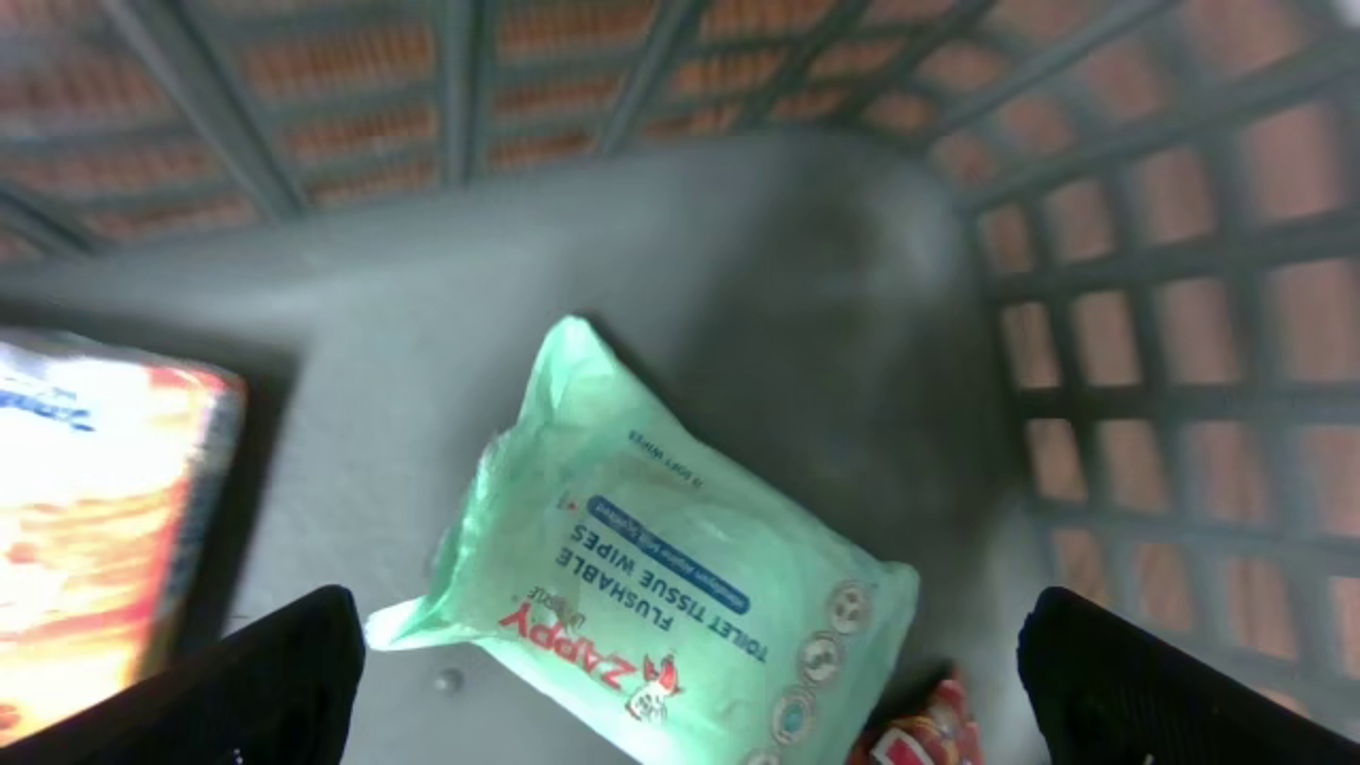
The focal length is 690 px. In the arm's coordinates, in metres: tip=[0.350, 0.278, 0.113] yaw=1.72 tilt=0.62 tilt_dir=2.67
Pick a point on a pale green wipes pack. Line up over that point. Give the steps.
Pale green wipes pack: at (659, 591)
Going straight down, the gripper lands at: (577, 546)
Gap right in the picture ≈ 0.019 m
Gap up in the picture ≈ -0.012 m
Picture right, in the arm's axes = (cos(yaw), sin(yaw)) = (cos(1.72), sin(1.72)) = (-0.149, 0.989)
Picture up, in the arm's axes = (-sin(yaw), cos(yaw)) = (-0.989, -0.149)
Move = gap right · picture right + gap up · picture up = 0.019 · (-0.149, 0.989) + (-0.012) · (-0.989, -0.149) = (0.009, 0.021) m
Target = tip + move = (0.350, 0.278) + (0.009, 0.021) = (0.359, 0.299) m
Length of the move = √(0.009² + 0.021²) = 0.023 m
Lined up to begin with (within 0.02 m)? 0.023 ≥ 0.02, so no
